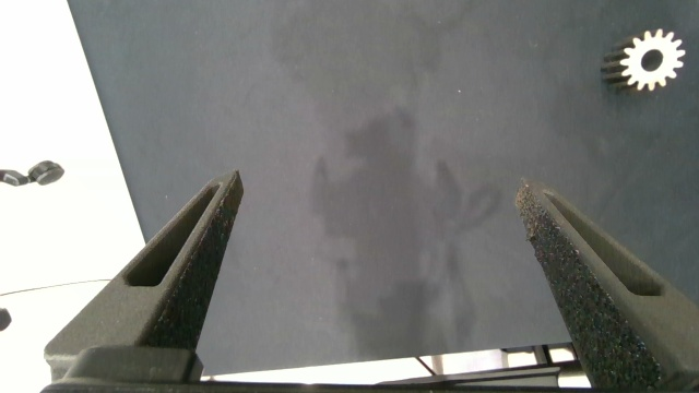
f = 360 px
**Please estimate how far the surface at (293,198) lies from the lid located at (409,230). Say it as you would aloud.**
not found

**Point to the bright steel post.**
bright steel post not visible

